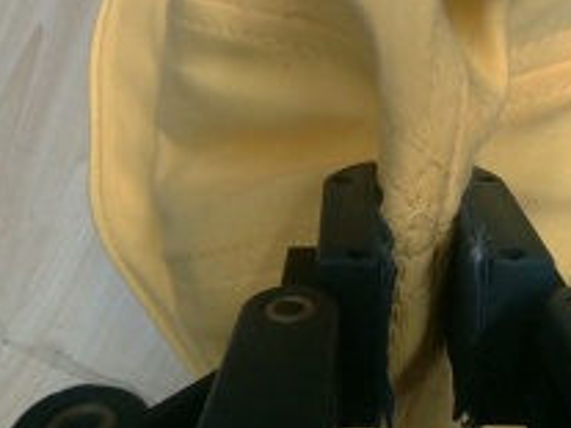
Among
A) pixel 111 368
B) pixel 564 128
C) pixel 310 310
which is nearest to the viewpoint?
pixel 310 310

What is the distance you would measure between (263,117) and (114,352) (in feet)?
0.712

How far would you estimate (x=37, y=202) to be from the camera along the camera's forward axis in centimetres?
33.2

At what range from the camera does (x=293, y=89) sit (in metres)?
0.137

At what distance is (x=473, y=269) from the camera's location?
0.080 metres

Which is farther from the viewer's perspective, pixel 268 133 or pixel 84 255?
pixel 84 255

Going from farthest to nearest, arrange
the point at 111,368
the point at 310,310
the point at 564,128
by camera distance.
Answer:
the point at 111,368 > the point at 564,128 > the point at 310,310

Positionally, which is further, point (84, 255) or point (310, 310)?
point (84, 255)

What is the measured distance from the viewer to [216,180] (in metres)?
0.154

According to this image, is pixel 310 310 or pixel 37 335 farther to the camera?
pixel 37 335

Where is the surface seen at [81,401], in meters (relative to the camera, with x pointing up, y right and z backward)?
(-0.019, -0.021, -0.064)

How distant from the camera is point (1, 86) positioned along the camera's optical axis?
1.110 ft

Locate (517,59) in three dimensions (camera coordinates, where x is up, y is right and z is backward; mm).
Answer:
(34, 51, -126)

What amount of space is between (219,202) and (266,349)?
0.085 metres

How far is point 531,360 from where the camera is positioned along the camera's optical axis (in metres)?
0.078

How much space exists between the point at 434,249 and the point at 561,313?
2.6 centimetres

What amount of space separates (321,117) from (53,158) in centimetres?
23.3

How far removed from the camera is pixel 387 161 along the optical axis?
90mm

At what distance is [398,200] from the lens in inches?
3.56

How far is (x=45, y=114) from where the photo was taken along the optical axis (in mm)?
332

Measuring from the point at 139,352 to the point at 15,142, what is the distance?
0.130 m

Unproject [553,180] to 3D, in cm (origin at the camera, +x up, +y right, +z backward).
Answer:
(0.8, 6.2, -13.2)
